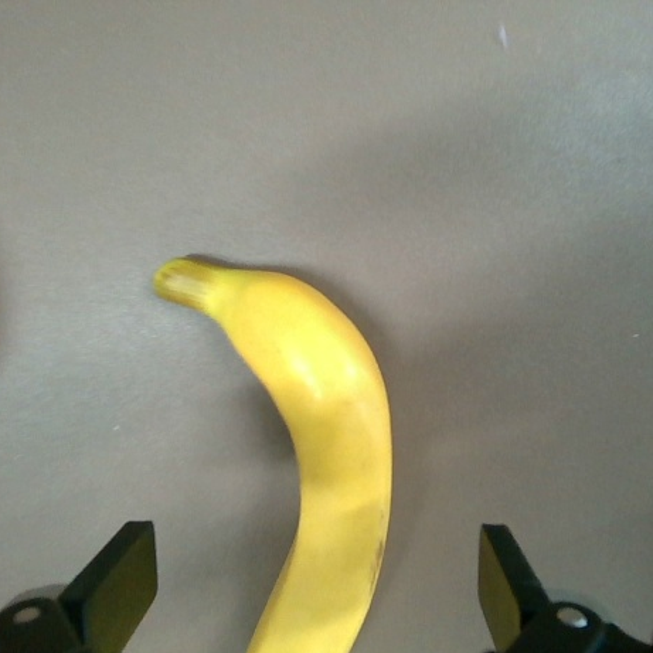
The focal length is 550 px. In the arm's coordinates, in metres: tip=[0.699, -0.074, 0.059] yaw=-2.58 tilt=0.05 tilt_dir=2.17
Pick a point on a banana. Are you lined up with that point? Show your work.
Banana: at (319, 453)
Spot straight below the gripper: (321, 515)
Gap right in the picture ≈ 0.000 m
Gap up in the picture ≈ 0.022 m
Picture right, in the arm's axes = (cos(yaw), sin(yaw)) = (cos(-2.58), sin(-2.58)) = (-0.846, -0.533)
Picture up, in the arm's axes = (-sin(yaw), cos(yaw)) = (0.533, -0.846)
Move = gap right × picture right + gap up × picture up = 0.000 × (-0.846, -0.533) + 0.022 × (0.533, -0.846) = (0.012, -0.019) m
Goal = tip + move = (0.699, -0.074) + (0.012, -0.019) = (0.711, -0.093) m
Length of the move = √(0.012² + (-0.019)²) = 0.022 m
Lined up (within 0.02 m)? 0.022 ≥ 0.02, so no
